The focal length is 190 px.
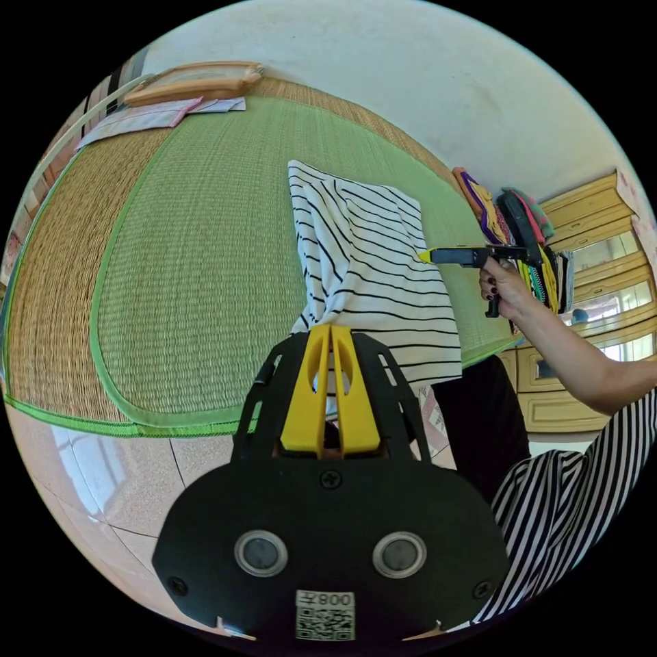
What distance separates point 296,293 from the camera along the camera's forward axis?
231 mm

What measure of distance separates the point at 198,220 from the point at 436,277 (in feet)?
1.328

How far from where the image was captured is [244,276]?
0.205 metres

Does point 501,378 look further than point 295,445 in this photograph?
Yes

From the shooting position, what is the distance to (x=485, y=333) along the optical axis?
0.497m

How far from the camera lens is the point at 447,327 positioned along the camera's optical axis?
312mm

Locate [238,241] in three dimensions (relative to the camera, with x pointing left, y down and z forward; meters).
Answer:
(0.115, -0.116, 0.207)

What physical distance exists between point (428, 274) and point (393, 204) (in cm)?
16.7

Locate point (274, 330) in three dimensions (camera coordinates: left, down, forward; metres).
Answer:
(0.064, -0.006, 0.210)

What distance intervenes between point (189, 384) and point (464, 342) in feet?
1.745

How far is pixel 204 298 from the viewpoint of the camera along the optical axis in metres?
0.181

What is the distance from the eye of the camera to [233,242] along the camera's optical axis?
204 mm

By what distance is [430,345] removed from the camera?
283 millimetres

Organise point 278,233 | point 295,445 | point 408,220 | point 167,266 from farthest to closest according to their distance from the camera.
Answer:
point 408,220 > point 278,233 > point 167,266 > point 295,445

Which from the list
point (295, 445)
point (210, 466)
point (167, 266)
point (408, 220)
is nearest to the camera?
point (295, 445)

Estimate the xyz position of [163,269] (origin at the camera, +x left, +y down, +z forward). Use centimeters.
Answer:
(19.0, -7.4, 16.0)

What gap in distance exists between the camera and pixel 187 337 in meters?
0.167

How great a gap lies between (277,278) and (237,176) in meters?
0.191

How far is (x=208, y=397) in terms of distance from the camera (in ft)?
0.548

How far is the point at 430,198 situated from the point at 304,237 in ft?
1.840

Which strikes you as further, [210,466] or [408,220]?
[210,466]

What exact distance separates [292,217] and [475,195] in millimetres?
1212

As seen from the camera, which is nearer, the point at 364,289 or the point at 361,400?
the point at 361,400
